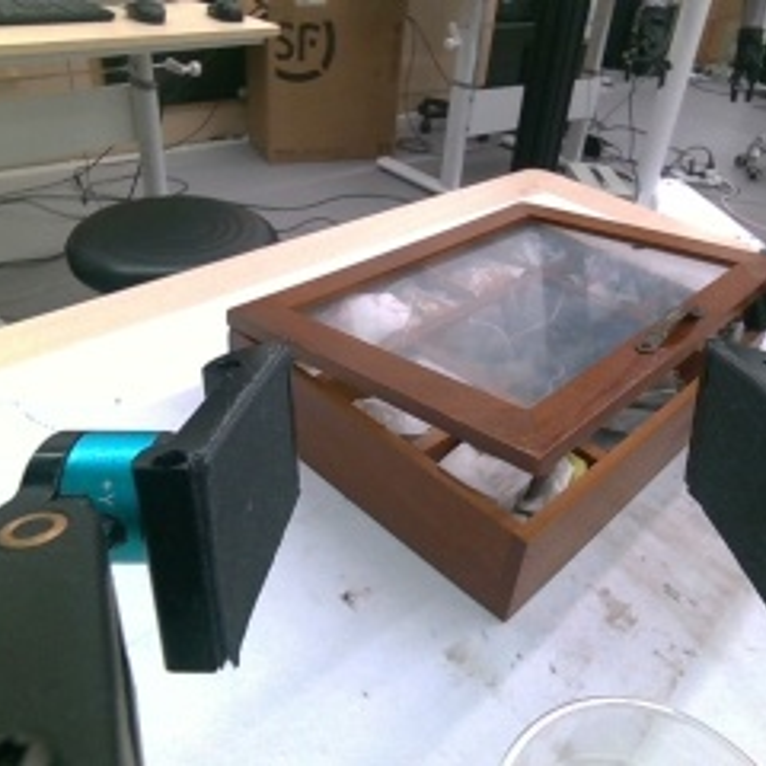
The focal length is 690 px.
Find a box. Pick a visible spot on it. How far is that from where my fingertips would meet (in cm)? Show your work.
Where the fingertips would meet: at (497, 421), depth: about 11.2 cm
Box: at (323, 71), depth: about 247.5 cm
Ahead = object depth - fingertip depth = 247.5 - 11.2 = 236.3 cm
Right of the fingertips: about -39.7 cm
Down from the fingertips: about -111.5 cm
Distance = sqrt(ahead^2 + right^2 + down^2) = sqrt(236.3^2 + (-39.7)^2 + (-111.5)^2) = 264.3 cm
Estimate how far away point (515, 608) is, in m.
0.288
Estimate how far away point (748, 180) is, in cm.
309.2
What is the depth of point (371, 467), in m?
0.310
